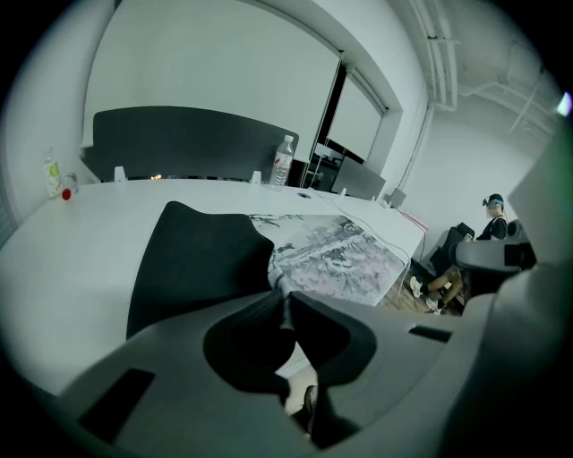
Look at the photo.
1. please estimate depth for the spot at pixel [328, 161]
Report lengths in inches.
41.3 inches.
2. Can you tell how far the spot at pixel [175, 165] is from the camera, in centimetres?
37.1 centimetres.
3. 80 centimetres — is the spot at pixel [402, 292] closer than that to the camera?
No.
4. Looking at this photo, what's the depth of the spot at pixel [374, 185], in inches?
43.1 inches.
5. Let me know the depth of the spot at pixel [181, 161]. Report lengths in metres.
0.373 metres.
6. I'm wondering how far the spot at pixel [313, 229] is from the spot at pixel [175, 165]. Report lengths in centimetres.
50.5 centimetres.
